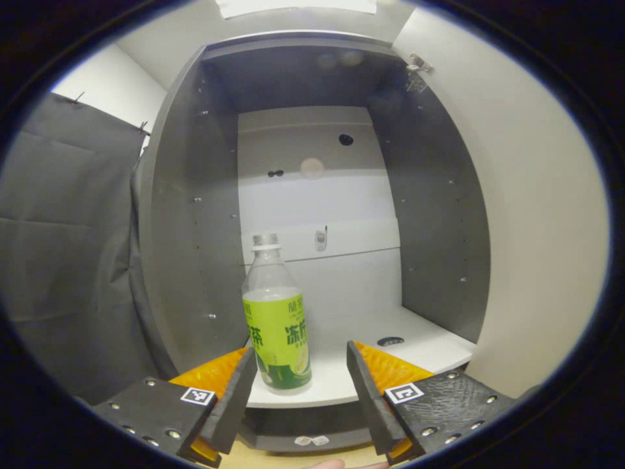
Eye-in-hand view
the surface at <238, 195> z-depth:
44.7 cm
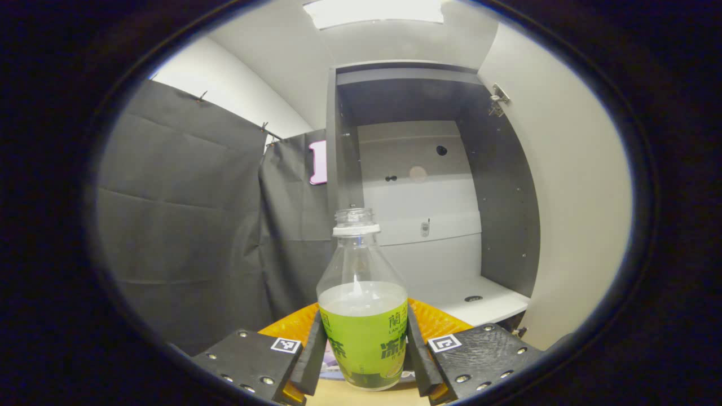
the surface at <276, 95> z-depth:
187.1 cm
